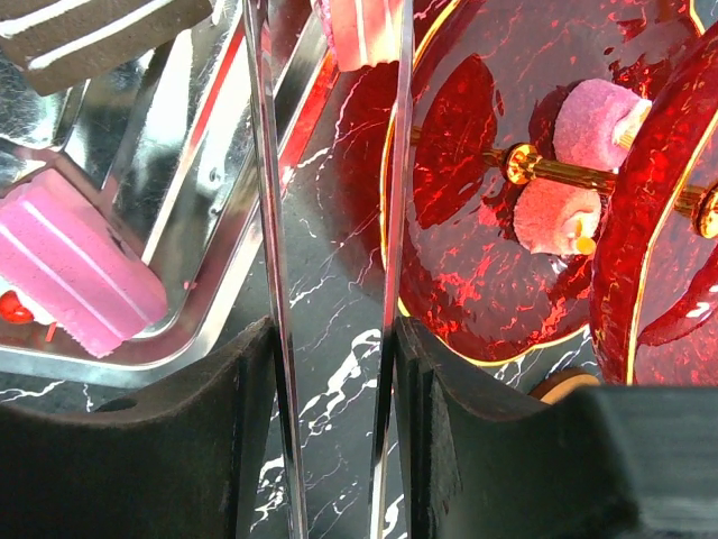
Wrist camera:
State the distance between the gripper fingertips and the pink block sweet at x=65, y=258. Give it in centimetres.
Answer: It's 10.1 cm.
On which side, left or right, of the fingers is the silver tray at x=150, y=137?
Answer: For the silver tray, it's left.
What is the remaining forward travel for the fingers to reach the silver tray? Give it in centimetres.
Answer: About 7.6 cm.
